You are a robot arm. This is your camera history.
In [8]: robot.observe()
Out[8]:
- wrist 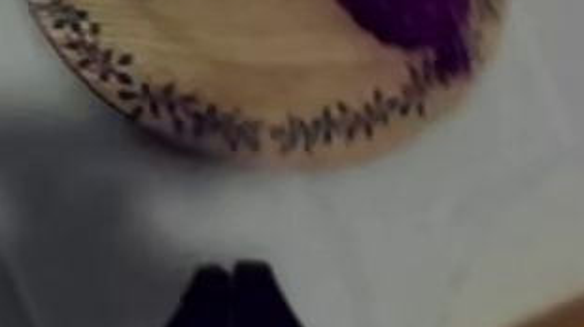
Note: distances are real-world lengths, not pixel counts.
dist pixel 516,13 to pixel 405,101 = 11.0 centimetres.
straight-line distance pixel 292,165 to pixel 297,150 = 0.9 centimetres.
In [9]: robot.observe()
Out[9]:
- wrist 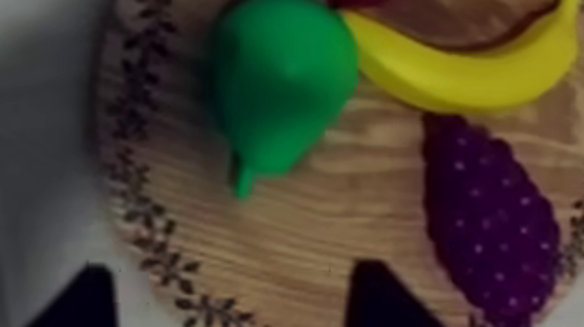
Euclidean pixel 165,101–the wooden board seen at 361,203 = 11.2 centimetres.
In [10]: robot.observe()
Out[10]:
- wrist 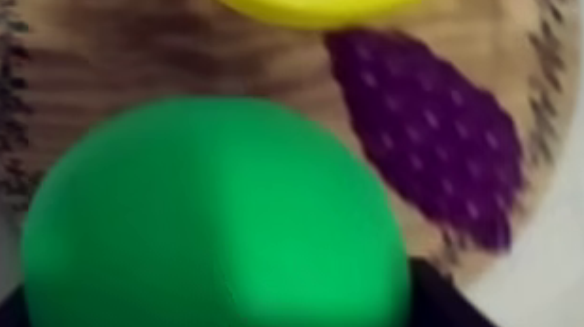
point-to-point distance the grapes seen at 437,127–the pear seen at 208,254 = 23.1 centimetres.
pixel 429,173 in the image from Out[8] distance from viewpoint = 42.1 centimetres.
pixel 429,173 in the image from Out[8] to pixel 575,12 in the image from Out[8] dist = 16.2 centimetres.
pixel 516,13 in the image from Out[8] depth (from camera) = 45.0 centimetres.
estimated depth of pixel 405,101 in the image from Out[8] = 40.6 centimetres.
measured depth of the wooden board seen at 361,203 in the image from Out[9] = 37.1 centimetres.
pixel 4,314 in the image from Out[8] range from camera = 34.1 centimetres.
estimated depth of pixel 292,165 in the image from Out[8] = 38.0 centimetres.
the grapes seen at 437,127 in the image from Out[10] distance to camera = 31.3 centimetres.
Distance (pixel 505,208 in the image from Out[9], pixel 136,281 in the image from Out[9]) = 18.0 centimetres.
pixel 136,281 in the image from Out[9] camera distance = 34.6 centimetres.
